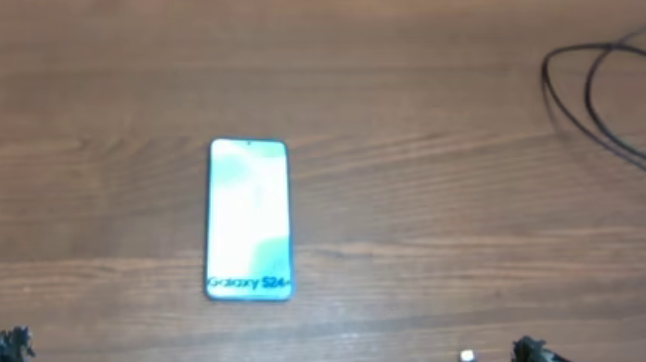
- Tell me how wide the phone at x=250, y=253 is. Measure in inches. Round it.
- The phone at x=250, y=253: about 3 inches.
- Estimate how far from the lens the phone at x=250, y=253 is. Measure in inches. Round it.
- Estimated at 17 inches.
